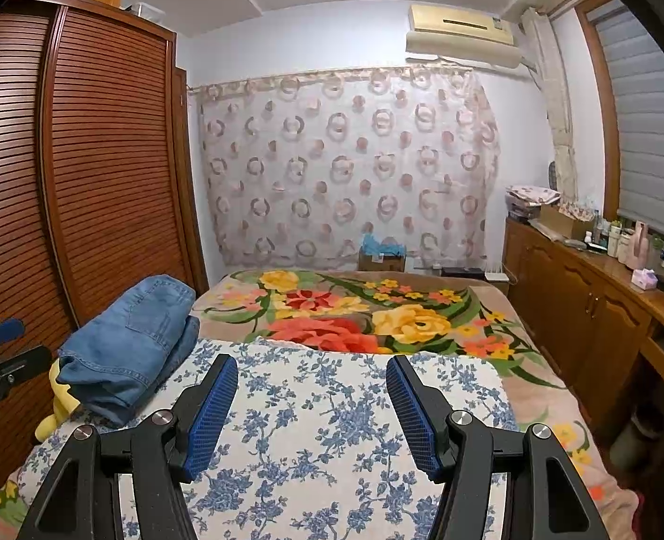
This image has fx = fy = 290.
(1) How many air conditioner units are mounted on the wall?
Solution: There is one air conditioner unit on the wall.
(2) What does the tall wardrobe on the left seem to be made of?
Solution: Reddish-brown wood
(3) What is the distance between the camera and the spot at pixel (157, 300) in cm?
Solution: It's 45.6cm away.
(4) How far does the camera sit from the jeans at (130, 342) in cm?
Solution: I'd estimate 35.9cm.
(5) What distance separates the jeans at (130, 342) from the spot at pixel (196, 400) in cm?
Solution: About 37.5cm, straight-line.
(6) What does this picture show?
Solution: A bedroom seen from a gripper's camera, with folded denim on a bed covered in floral fabrics, a louvered wardrobe on the left and a long cabinet with items on top on the right.
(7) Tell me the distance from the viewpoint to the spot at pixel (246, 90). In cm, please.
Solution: The spot at pixel (246, 90) sits about 182.7cm away.
